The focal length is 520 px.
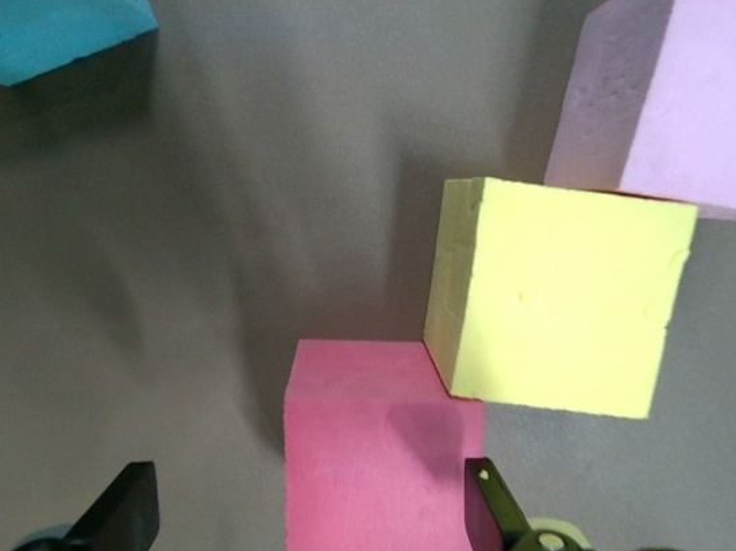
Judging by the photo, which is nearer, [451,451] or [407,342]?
[451,451]

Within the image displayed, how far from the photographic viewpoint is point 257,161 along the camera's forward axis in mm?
193

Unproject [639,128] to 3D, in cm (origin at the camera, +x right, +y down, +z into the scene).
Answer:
(7.2, -3.9, 14.1)

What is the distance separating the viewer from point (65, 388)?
20.5 centimetres

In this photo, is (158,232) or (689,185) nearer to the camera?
(689,185)

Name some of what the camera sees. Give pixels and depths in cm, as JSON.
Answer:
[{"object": "loose yellow block", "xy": [559, 295], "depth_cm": 14.7}, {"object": "red block", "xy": [377, 463], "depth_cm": 15.3}]

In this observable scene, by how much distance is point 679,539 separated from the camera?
230 millimetres

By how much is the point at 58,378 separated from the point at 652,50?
23.3 cm

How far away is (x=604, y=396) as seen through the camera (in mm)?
153

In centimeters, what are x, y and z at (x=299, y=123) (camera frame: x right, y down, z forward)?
(-2.5, -5.6, 19.1)

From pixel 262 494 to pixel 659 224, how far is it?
178mm

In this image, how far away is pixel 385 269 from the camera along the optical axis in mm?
203

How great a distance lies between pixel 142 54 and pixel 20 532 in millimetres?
204

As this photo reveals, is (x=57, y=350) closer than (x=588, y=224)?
No

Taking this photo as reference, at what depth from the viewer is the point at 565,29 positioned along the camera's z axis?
0.190m

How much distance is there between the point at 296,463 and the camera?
0.152 metres

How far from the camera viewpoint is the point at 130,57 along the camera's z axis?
184 mm

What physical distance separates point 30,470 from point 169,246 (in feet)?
0.375
